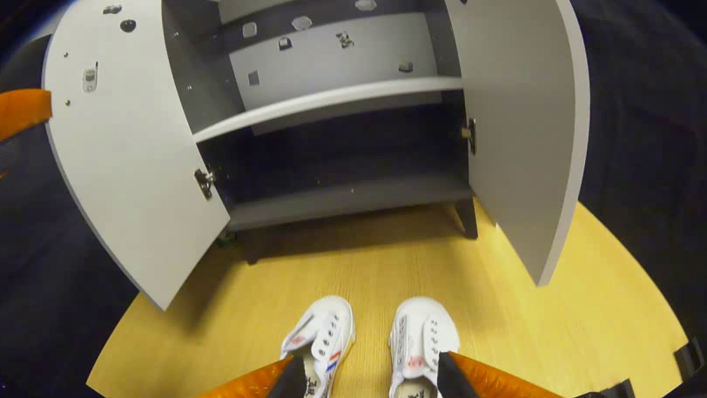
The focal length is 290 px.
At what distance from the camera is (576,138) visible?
0.515ft

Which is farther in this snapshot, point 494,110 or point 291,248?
point 291,248

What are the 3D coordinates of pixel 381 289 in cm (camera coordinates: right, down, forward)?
(4.8, 17.3, 44.7)

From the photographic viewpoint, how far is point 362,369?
31.2 cm

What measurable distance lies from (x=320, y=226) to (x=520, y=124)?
20.84 inches

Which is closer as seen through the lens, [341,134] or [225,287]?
[225,287]

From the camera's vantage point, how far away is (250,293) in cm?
49.7

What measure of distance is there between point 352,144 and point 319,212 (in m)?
0.33

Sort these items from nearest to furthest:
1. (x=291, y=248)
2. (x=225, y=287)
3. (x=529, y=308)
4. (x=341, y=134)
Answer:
(x=529, y=308)
(x=225, y=287)
(x=291, y=248)
(x=341, y=134)

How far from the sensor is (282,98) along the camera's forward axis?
668mm

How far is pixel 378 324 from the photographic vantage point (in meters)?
0.38

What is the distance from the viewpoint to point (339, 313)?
357 millimetres

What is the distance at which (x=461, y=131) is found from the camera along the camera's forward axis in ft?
1.34

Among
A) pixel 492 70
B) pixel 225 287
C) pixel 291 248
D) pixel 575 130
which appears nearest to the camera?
pixel 575 130

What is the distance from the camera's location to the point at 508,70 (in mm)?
227

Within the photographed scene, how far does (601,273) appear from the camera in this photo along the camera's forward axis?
0.34 m

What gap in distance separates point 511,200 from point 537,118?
0.13 metres

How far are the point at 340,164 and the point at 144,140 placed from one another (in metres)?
0.46

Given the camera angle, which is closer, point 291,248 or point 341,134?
point 291,248

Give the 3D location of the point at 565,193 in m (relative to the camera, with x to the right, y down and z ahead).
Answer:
(0.173, -0.012, 0.182)

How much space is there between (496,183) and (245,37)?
695 mm

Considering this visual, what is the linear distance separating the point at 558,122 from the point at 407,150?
20.59 inches

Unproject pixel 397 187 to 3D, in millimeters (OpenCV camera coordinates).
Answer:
(80, -24, 506)
